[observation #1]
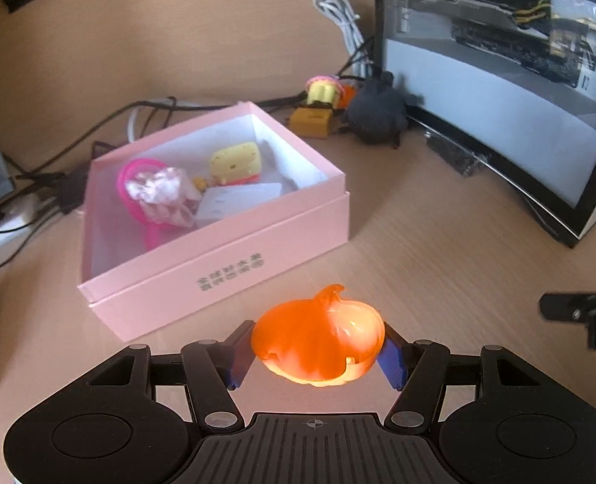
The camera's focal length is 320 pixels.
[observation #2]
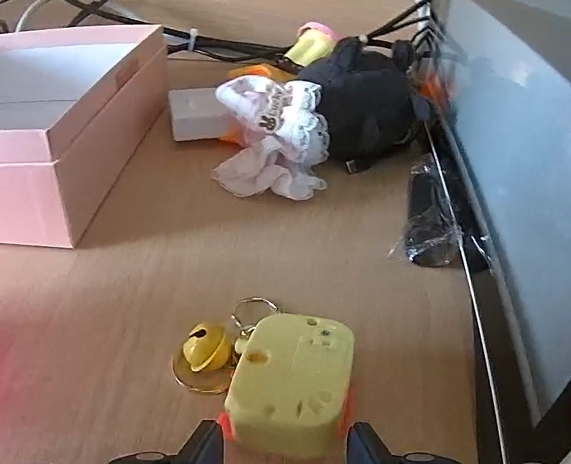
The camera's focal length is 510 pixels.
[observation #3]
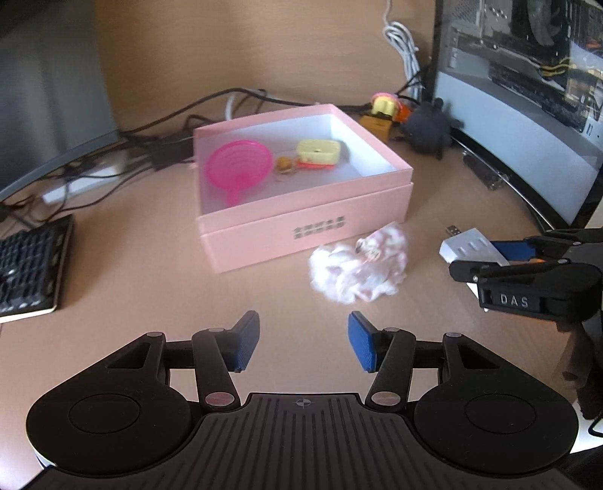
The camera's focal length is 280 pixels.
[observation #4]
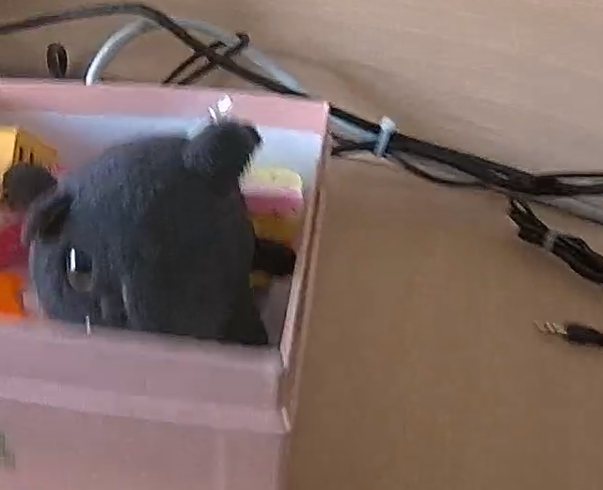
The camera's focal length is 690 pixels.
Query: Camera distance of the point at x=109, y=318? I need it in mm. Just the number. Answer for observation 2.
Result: 218
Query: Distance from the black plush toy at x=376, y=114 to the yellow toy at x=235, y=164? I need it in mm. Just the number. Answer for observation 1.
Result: 172
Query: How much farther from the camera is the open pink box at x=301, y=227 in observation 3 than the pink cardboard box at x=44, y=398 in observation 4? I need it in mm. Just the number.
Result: 82
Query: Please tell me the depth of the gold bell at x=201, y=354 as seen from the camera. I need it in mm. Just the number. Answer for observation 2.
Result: 198
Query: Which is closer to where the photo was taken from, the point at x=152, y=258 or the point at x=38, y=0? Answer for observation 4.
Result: point at x=152, y=258
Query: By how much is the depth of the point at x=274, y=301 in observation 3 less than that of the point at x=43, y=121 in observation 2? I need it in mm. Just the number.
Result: 141
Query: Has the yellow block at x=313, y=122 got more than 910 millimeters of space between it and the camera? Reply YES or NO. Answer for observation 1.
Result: NO
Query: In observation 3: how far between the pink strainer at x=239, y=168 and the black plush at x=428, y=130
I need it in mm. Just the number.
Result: 272
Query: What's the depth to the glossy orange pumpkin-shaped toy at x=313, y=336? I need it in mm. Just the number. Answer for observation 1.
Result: 124
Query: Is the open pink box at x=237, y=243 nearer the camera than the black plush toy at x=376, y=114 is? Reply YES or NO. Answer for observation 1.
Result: YES
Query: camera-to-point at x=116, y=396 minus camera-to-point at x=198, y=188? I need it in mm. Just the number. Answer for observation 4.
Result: -26
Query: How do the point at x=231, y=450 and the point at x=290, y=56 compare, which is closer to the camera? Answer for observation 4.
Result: point at x=231, y=450
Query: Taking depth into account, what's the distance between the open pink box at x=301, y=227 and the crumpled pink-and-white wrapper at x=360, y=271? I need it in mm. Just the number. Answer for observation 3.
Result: 71
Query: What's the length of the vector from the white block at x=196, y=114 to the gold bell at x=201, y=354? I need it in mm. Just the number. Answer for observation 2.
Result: 191
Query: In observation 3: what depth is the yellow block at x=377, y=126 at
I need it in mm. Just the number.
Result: 406
